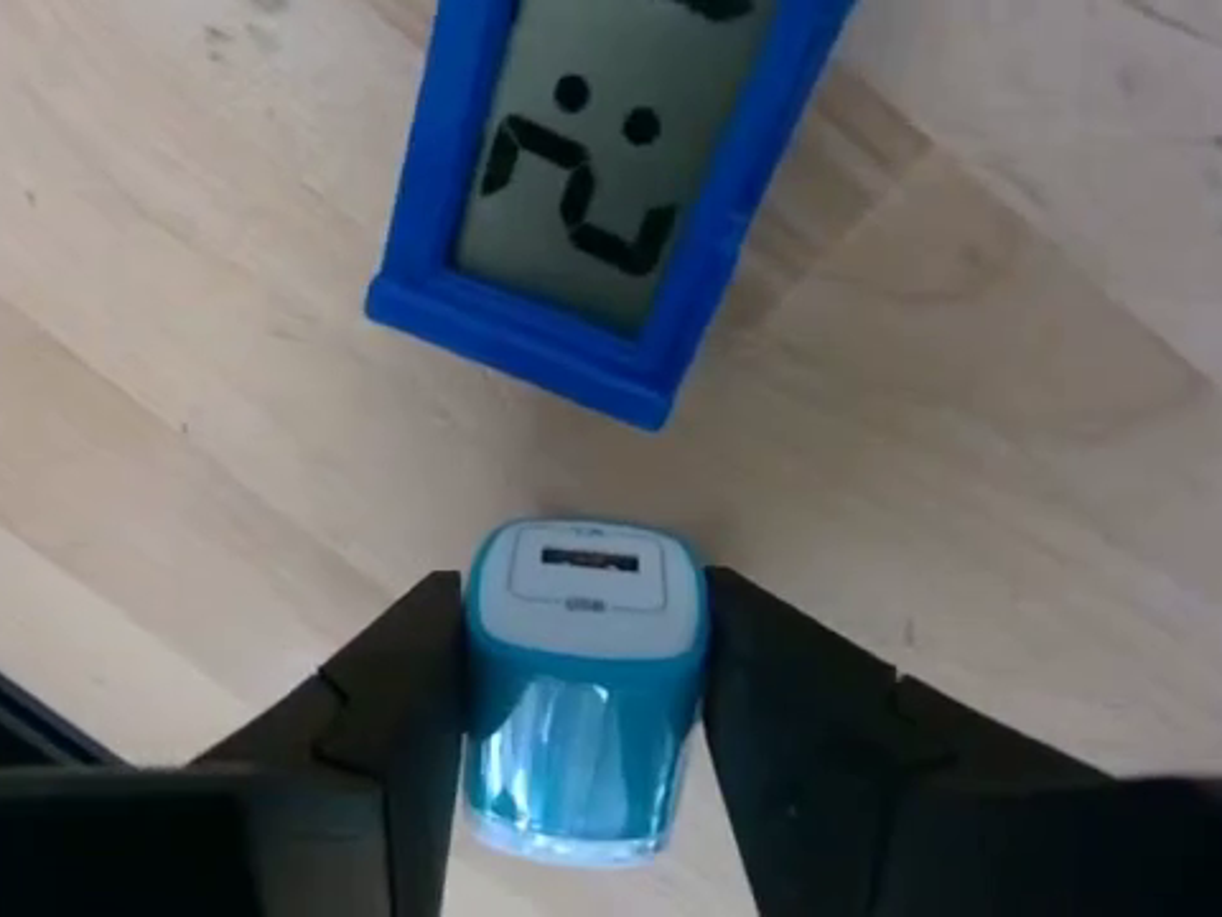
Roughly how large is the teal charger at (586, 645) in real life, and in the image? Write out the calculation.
Real span ~ 4.0 cm
Endpoints: (586, 520), (586, 864)
Span in the image = 864 - 520 = 344 px
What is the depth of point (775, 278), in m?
0.09
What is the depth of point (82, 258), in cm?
12.2
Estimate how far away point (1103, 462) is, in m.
0.09
